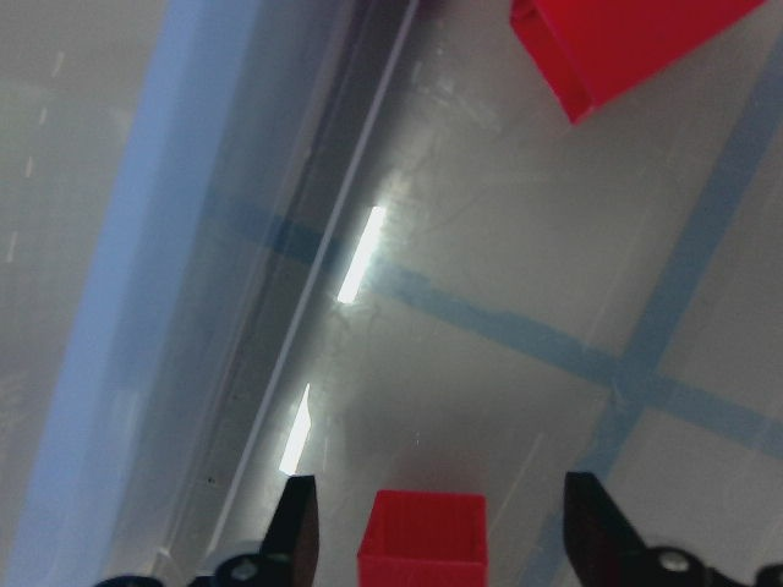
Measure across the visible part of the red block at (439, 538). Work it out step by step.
Real size ~ 3.0 cm
Edge pixels: (363, 538), (485, 538)
Size in the image = 485 - 363 = 122 px
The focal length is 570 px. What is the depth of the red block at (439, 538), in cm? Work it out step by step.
Depth = focal length * real size / size in the image = 570 * 3.0 / 122 = 14.0 cm
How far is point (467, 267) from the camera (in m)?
0.155
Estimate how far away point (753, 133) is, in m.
0.139
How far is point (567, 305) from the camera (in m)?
0.153
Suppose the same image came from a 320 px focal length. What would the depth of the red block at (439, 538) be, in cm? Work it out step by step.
Depth = focal length * real size / size in the image = 320 * 3.0 / 122 = 7.9 cm
